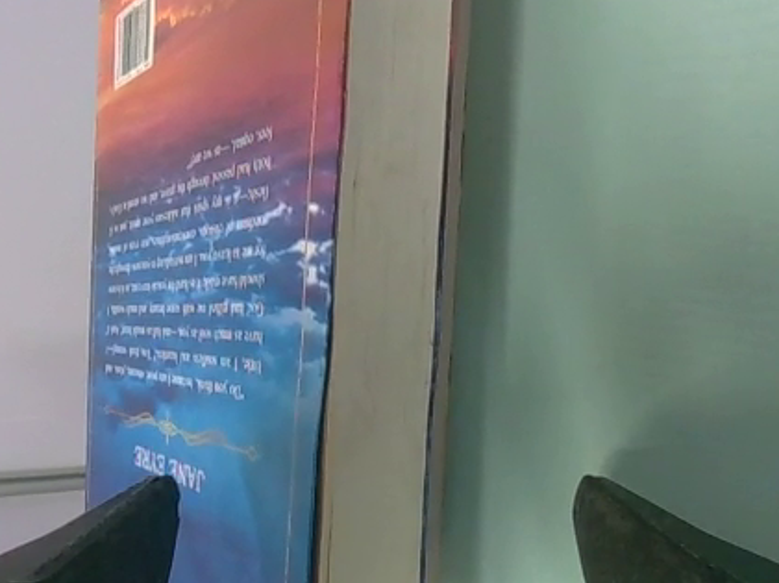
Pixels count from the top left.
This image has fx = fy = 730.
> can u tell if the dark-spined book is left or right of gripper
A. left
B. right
A
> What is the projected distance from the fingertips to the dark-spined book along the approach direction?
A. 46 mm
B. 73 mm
B
